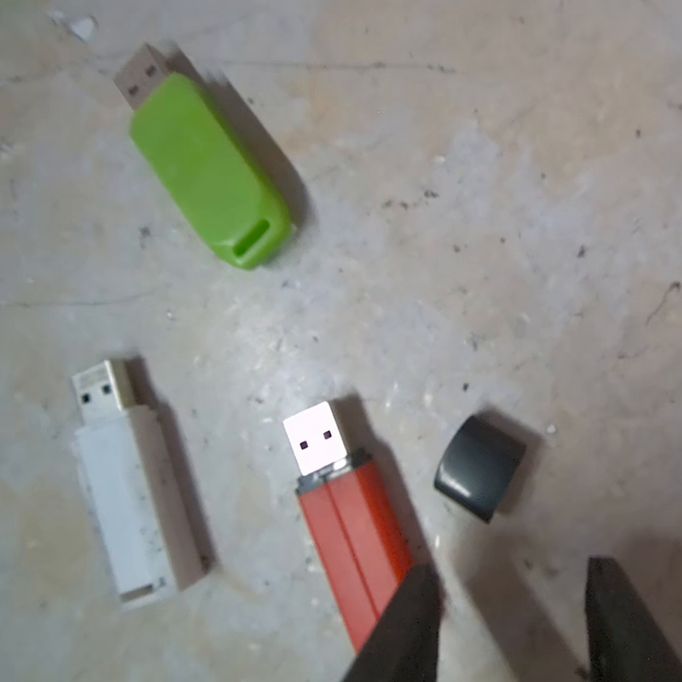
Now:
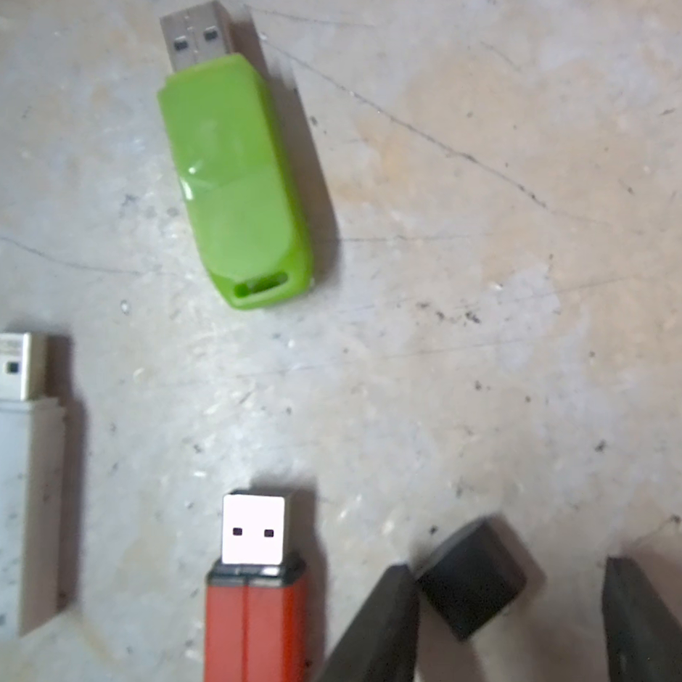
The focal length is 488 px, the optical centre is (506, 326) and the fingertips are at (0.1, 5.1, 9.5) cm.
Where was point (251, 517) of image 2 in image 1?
[309, 428]
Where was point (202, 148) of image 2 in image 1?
[172, 154]
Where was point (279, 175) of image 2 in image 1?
[235, 149]
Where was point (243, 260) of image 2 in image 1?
[230, 226]
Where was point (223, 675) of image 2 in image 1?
[338, 562]
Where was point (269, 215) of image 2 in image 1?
[237, 181]
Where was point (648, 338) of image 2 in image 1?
[587, 137]
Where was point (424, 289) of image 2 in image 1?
[383, 190]
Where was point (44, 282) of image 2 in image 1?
[110, 323]
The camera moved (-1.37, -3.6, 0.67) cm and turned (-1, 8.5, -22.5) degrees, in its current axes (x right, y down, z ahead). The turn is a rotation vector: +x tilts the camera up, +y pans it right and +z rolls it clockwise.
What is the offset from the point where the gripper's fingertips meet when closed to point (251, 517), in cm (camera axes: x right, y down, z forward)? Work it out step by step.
Same point in image 1: (309, 428)
Lens distortion: small
Without the rotation = (309, 428) rotated by (1, -8.5, 22.5) degrees = (196, 323)
Parallax in y = 323 - 517 = -194 px
Pixels from centre = 323 - 326 = -3 px
Depth = (focal length * move down - pixels from centre * move ahead) / parallax = (488 * (-3.6) - (-3) * 0.67) / (-194) = (-1756.8 - (-2.01)) / (-194) = -1754.79 / (-194) = 9.0 cm
Right of the camera ~ -4.8 cm
Down from the camera ~ 3.3 cm
Offset = (right, down, depth) - fingertips = (-4.8, 3.3, 9.0) - (0.1, 5.1, 9.5) = (-4.9, -1.8, -0.5) cm
Between the fingers? maybe
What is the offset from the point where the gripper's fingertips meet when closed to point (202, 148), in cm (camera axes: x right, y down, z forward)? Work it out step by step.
Same point in image 1: (172, 154)
Lens distortion: small
Without the rotation = (172, 154) rotated by (1, -8.5, 22.5) degrees = (161, -19)
Parallax in y = -19 - 148 = -167 px
Pixels from centre = -19 - 326 = -345 px
Depth = (focal length * move down - pixels from centre * move ahead) / parallax = (488 * (-3.6) - (-345) * 0.67) / (-167) = (-1756.8 - (-231.15)) / (-167) = -1525.65 / (-167) = 9.1 cm
Right of the camera ~ -5.7 cm
Down from the camera ~ -3.1 cm
Offset = (right, down, depth) - fingertips = (-5.7, -3.1, 9.1) - (0.1, 5.1, 9.5) = (-5.8, -8.2, -0.4) cm
Between the fingers? no
